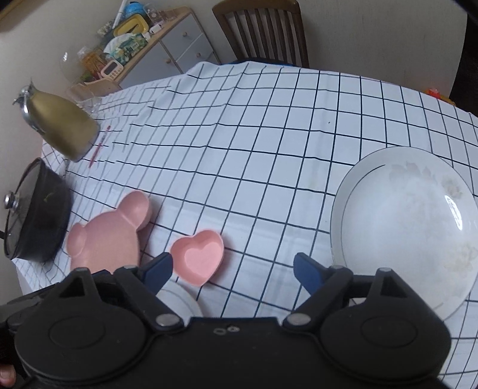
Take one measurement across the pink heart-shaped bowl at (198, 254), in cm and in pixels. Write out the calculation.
Physical size ≈ 6.0 cm
Opposite edges: (191, 236), (206, 281)
Size in pixels = √((206 - 191)² + (281 - 236)²) = 47 px
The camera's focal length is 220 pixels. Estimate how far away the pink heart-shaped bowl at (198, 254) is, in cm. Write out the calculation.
Distance = focal length · physical size / size in pixels = 220 · 6.0 / 47 = 28.1 cm
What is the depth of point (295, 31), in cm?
68.7
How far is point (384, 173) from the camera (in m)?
0.219
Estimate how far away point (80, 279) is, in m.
0.071
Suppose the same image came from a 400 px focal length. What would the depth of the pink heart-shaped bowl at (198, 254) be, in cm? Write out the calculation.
Distance = focal length · physical size / size in pixels = 400 · 6.0 / 47 = 51.1 cm
